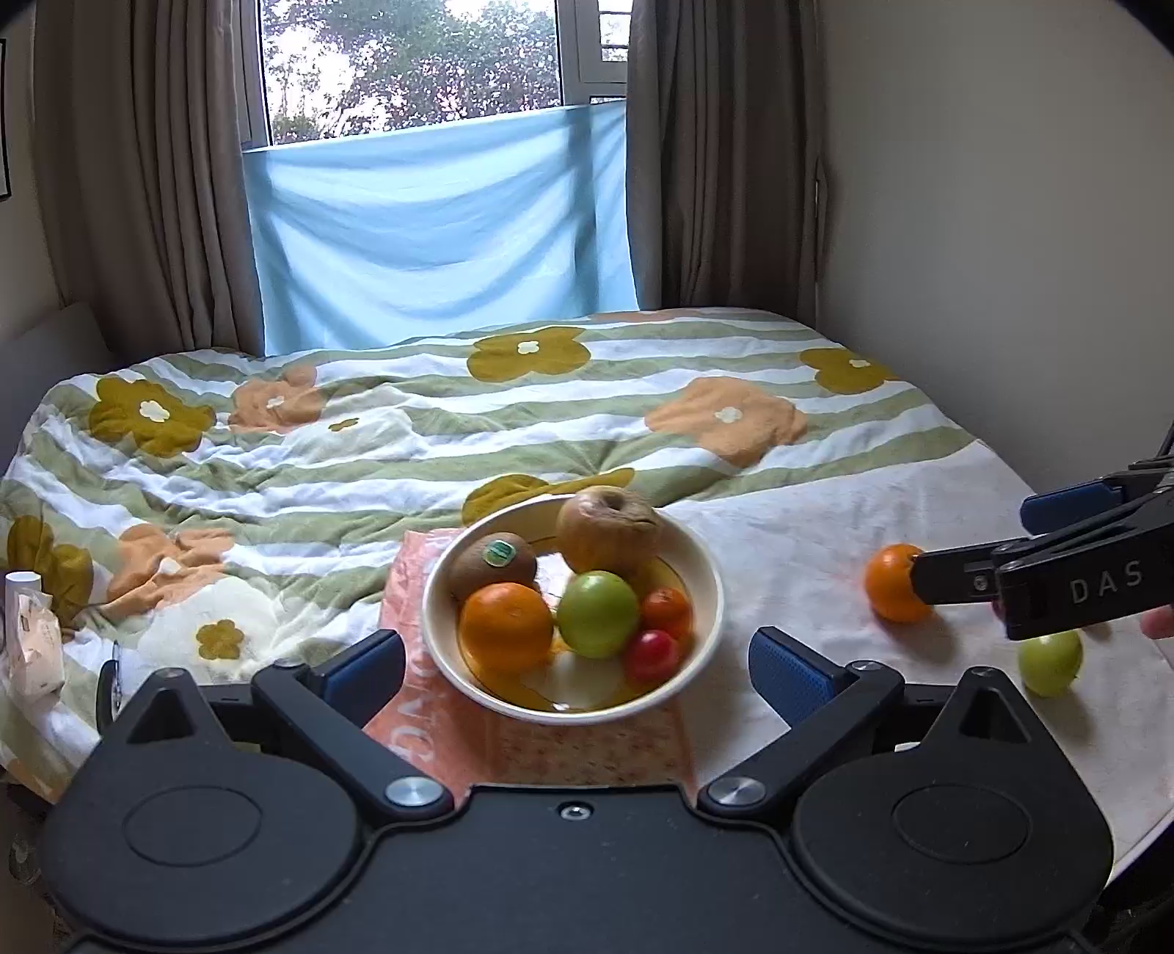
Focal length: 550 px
true width of the green apple at (596, 614) (cm): 4.8
the green apple at (596, 614) to the red fruit at (654, 654) dist (cm): 4.1
est. distance the blue sheet at (470, 223) to the bowl at (532, 518) (cm): 129.9
depth at the blue sheet (cm): 139.3
